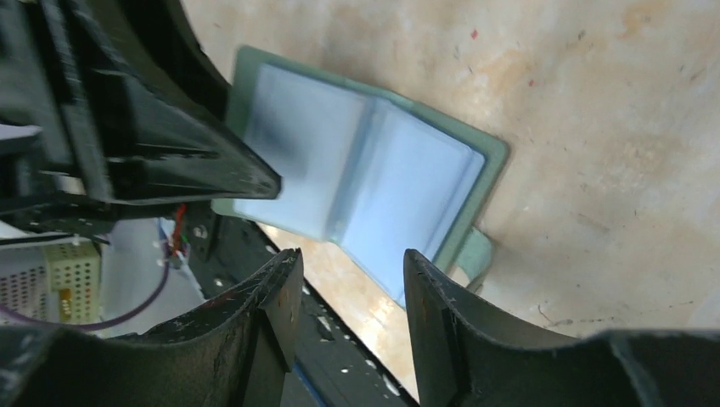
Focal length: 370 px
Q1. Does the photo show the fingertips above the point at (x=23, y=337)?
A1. yes

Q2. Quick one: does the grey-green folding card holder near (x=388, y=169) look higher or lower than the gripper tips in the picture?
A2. higher

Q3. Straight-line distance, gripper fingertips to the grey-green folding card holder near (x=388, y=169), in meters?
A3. 0.07

